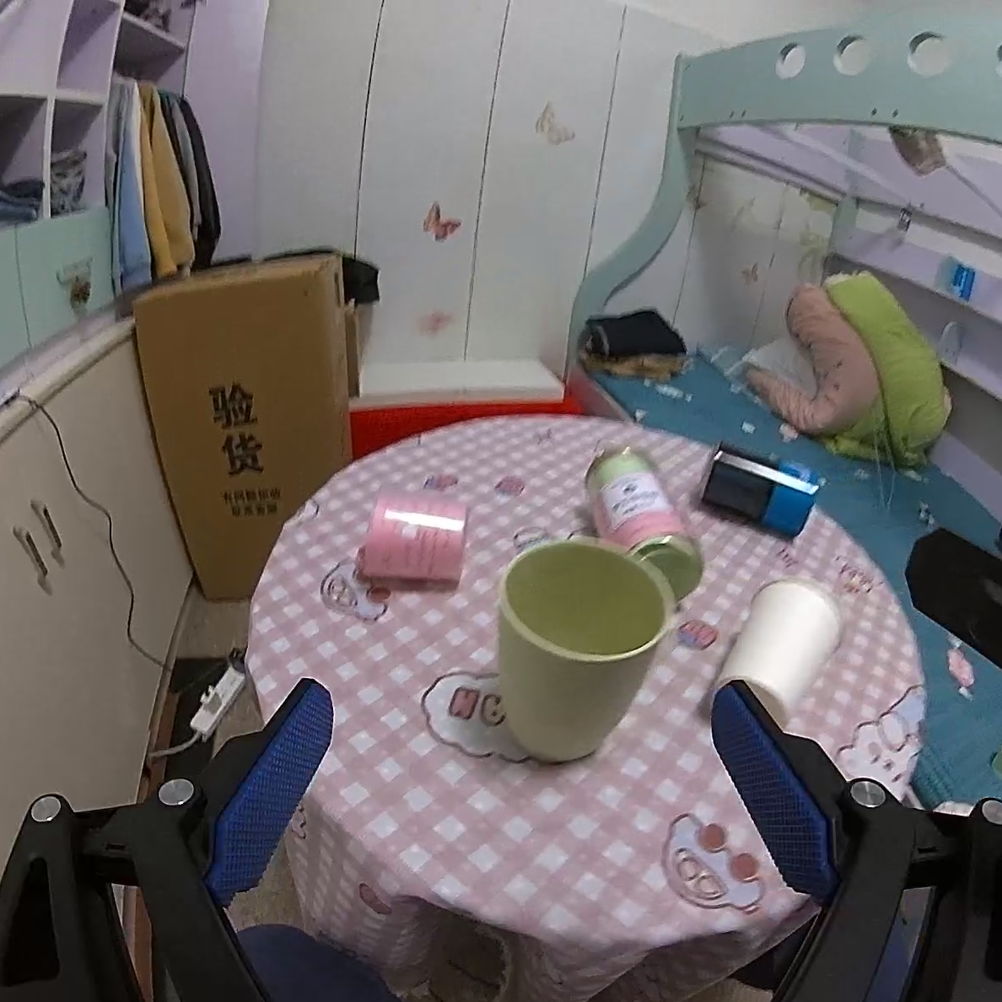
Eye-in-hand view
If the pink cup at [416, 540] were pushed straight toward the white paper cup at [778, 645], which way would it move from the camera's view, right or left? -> right
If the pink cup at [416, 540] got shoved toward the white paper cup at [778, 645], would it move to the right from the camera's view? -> yes
